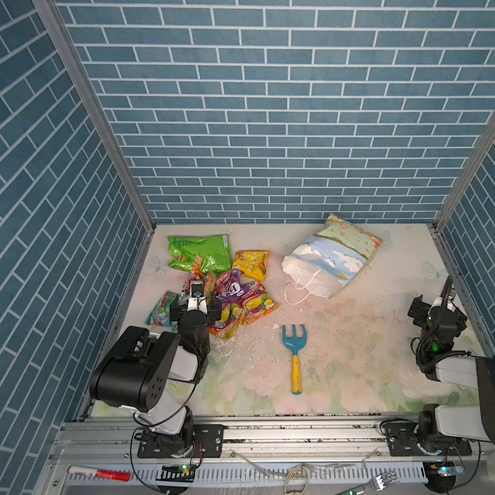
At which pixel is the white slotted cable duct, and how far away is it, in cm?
(244, 473), 71.4 cm
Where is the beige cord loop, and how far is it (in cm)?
(300, 492), 66.8 cm
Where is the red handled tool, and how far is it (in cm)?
(107, 475), 70.1 cm
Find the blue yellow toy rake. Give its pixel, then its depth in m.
(295, 343), 0.896 m
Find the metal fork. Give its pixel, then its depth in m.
(383, 481), 0.689 m
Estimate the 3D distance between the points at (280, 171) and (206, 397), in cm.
76.0
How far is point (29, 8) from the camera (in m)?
0.705
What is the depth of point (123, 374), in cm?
46.4
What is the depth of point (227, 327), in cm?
93.2
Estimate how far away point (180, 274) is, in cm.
108.1
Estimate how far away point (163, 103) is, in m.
0.911
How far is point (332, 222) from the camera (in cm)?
108.2
